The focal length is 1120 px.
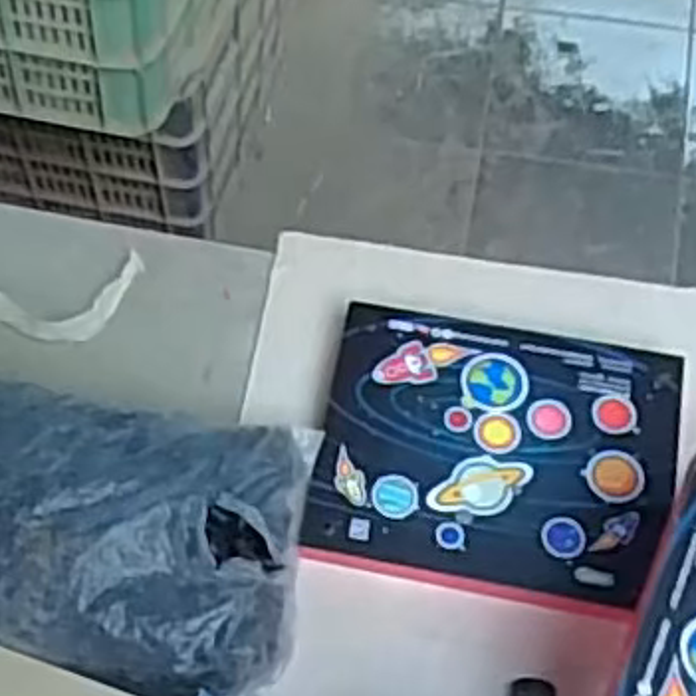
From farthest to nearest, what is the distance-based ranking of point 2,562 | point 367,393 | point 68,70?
point 68,70, point 367,393, point 2,562

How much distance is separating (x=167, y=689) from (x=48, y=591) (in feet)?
0.270

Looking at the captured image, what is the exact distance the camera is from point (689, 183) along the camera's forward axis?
1.704 meters

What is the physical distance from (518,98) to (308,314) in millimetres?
1141

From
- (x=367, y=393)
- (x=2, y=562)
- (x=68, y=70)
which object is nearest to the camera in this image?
(x=2, y=562)

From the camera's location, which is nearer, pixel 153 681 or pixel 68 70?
pixel 153 681

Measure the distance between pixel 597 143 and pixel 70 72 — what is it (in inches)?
33.51

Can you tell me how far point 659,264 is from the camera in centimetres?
165.4

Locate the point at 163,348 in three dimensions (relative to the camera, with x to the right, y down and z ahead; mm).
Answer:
(-119, 0, 720)

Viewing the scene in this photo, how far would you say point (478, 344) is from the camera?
0.703 m

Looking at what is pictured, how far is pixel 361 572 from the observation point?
24.95 inches

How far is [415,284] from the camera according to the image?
0.730 meters

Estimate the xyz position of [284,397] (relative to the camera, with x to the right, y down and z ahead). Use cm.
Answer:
(-4.0, 3.2, 70.5)

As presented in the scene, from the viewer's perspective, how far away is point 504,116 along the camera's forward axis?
175.7cm

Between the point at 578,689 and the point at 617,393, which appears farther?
the point at 617,393

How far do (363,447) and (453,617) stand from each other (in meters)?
0.112

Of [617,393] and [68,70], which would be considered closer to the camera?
[617,393]

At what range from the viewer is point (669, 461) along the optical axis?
0.669 meters

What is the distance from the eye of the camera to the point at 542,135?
68.25 inches

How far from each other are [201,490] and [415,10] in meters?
1.386

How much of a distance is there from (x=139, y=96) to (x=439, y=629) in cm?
76.0

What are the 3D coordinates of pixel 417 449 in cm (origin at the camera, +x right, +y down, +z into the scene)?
(4.1, 6.0, 66.7)

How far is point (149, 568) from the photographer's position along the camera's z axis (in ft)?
1.934
